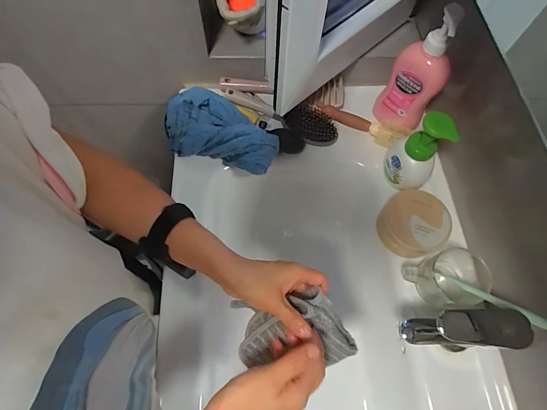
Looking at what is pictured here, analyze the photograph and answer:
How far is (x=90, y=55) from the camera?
61.3 cm

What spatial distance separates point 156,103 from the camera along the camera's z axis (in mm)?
716

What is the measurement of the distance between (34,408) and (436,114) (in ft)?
1.74

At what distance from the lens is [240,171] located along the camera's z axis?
62.7 centimetres

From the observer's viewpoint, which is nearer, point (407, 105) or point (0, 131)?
point (0, 131)

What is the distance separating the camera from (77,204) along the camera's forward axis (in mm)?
333

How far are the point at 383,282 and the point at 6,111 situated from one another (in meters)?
0.56

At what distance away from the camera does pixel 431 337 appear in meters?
0.40

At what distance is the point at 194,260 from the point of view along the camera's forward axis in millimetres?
362

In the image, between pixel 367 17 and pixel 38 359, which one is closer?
pixel 38 359

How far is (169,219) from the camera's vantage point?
356mm

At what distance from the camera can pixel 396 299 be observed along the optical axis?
0.54 m

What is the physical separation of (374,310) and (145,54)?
63.2 cm

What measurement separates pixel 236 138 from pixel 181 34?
0.21m

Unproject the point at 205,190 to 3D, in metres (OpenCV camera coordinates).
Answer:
(-0.134, -0.028, 0.638)

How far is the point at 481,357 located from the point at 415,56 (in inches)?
18.48

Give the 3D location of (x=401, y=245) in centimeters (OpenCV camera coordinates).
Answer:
(20.7, 6.6, 52.4)

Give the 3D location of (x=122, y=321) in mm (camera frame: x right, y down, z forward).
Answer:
(-141, 108, 301)

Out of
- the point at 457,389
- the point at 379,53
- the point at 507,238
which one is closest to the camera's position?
the point at 457,389

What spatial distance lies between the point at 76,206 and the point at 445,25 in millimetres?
535

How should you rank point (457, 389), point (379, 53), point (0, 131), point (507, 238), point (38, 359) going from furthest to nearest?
point (379, 53)
point (507, 238)
point (457, 389)
point (0, 131)
point (38, 359)

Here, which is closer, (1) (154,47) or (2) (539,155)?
(2) (539,155)

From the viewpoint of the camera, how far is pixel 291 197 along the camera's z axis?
649mm
